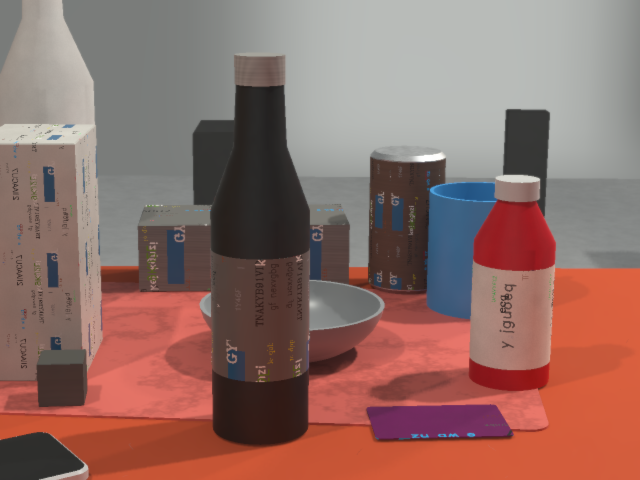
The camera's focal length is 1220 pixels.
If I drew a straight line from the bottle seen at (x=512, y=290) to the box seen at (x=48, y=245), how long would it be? 31.2 centimeters.
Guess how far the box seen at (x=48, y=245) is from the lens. 82.1 centimeters.
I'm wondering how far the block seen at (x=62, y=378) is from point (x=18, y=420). 3.8 centimeters.
